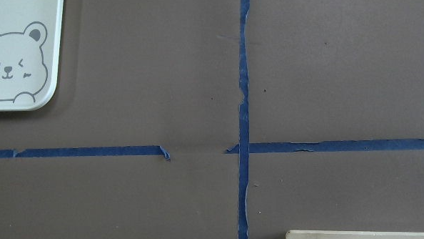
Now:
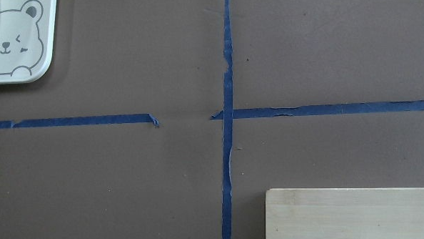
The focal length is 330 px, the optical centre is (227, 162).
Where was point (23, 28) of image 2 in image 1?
[26, 52]
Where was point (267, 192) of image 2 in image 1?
[287, 234]
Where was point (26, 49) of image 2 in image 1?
[29, 74]
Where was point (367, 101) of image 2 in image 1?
[394, 138]
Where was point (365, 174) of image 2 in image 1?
[392, 217]
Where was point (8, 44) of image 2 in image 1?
[10, 68]
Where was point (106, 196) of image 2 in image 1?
[114, 233]
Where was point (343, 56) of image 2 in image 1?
[368, 88]
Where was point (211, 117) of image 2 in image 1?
[226, 151]
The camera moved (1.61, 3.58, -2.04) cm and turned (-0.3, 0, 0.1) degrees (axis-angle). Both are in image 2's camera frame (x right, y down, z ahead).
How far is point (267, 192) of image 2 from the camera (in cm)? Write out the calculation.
Same point in image 1: (287, 234)
Lens distortion: small
Corrected for the turn = (287, 234) rotated by (0.3, 0, -0.1) degrees = (287, 232)
Shift in y = 232 - 192 = 40 px
Pixels from centre = 232 - 162 = 70 px
Depth = (focal length * move down - pixels from centre * move ahead) / shift = (330 * 3.58 - 70 * (-2.04)) / 40 = (1181.4 - (-142.8)) / 40 = 1324.2 / 40 = 33.1 cm
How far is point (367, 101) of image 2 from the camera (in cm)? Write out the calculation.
Same point in image 1: (394, 138)
Lens distortion: small
Corrected for the turn = (394, 138) rotated by (0.3, 0, -0.1) degrees = (394, 136)
Shift in y = 136 - 101 = 35 px
Pixels from centre = 136 - 162 = -26 px
Depth = (focal length * move down - pixels from centre * move ahead) / shift = (330 * 3.58 - (-26) * (-2.04)) / 35 = (1181.4 - 53.04) / 35 = 1128.36 / 35 = 32.2 cm
